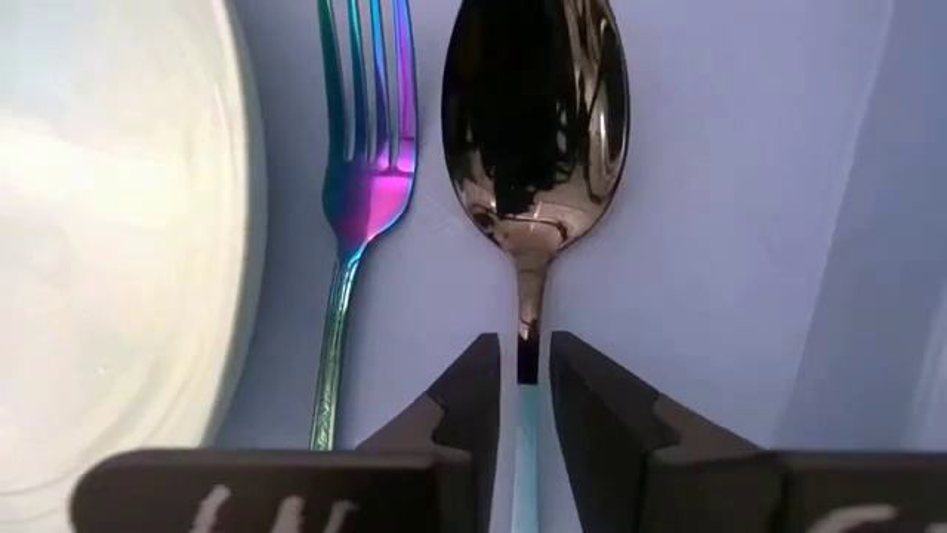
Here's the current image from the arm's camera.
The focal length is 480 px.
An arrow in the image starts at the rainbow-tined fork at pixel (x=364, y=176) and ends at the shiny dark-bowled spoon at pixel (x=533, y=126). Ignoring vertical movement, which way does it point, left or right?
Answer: right
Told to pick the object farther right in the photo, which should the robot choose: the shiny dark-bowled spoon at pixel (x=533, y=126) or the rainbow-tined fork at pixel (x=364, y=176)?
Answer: the shiny dark-bowled spoon
